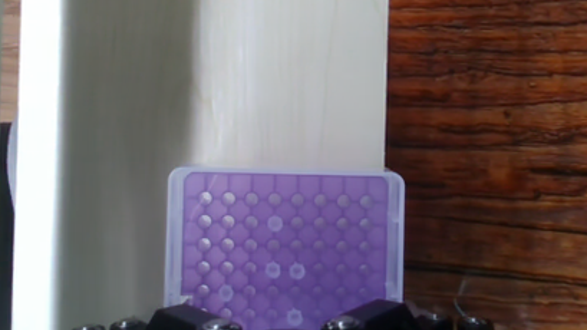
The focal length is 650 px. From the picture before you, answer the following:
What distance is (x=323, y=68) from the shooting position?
0.297m

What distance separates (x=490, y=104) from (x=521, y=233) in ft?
0.379

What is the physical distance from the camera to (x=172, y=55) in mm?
295

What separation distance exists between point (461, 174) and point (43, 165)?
1.229 ft

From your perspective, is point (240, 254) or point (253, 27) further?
point (253, 27)

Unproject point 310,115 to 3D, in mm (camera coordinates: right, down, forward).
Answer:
(8, -23, 298)

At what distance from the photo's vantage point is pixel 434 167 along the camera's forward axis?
0.565m

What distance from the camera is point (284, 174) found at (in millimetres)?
244

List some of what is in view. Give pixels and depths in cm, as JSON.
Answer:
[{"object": "purple box", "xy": [283, 246], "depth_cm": 24.1}]

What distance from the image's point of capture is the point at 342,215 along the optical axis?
24.2cm

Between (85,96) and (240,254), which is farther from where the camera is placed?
(85,96)

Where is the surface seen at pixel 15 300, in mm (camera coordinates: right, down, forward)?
(-126, 61, 299)

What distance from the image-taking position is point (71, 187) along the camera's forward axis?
0.975 feet

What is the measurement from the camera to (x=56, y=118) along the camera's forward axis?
295 mm

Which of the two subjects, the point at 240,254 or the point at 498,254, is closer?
the point at 240,254

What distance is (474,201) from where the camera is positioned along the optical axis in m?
0.567

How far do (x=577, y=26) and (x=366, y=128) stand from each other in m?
0.353

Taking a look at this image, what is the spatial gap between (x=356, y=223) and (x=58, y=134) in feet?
0.478
